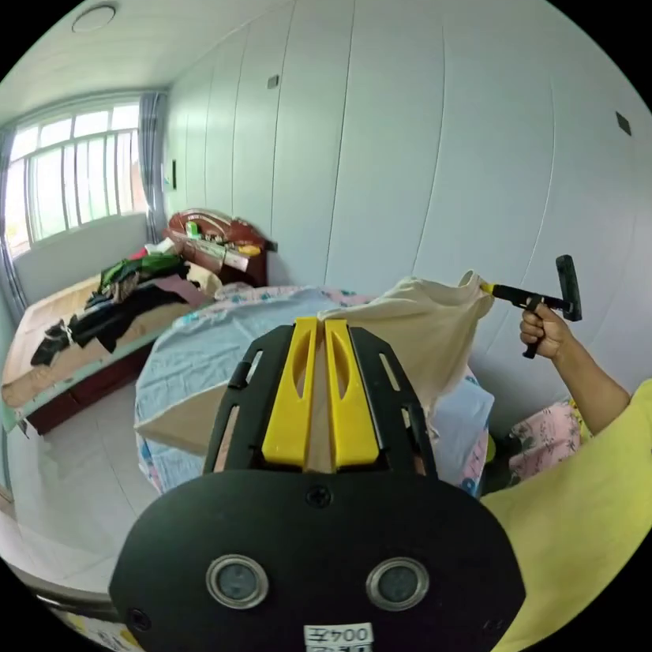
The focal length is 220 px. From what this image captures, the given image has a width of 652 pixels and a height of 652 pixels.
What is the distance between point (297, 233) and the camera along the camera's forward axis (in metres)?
1.859

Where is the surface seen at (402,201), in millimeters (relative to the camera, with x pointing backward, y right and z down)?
(-1277, 510, -812)

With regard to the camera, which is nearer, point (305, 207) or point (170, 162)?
point (305, 207)

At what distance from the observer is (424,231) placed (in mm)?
1290

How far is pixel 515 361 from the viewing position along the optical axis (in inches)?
48.73

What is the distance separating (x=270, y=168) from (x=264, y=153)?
17.6cm

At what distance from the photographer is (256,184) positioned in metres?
1.864

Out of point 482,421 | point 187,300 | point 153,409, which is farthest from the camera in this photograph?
point 187,300

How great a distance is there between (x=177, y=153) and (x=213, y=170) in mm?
1243

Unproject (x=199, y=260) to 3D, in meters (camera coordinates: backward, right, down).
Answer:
(-2.470, -1.602, -0.822)

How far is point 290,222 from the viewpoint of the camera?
184.4 cm

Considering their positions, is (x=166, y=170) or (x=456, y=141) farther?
(x=166, y=170)

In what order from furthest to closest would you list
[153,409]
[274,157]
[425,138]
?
[274,157] > [425,138] > [153,409]

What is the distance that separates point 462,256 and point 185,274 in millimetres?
2505

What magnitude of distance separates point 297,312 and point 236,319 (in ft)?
1.214

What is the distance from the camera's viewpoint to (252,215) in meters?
2.069

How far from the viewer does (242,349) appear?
3.371 ft

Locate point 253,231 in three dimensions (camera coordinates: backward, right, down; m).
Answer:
(-2.110, -0.747, -0.977)

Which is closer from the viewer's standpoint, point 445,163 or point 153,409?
point 153,409

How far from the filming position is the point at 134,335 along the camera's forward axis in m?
1.632

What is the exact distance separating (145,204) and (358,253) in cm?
415.7

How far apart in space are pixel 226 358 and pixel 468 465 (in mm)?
1101

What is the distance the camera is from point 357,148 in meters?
1.250
